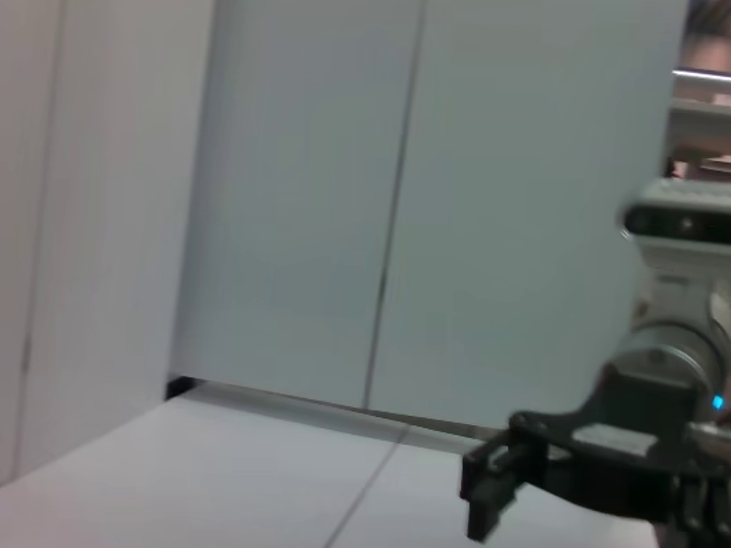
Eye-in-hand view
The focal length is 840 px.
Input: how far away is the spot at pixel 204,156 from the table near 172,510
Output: 0.60 metres.
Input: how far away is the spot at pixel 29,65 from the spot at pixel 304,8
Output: 0.49 metres.
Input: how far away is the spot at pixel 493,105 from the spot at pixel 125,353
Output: 0.64 metres.
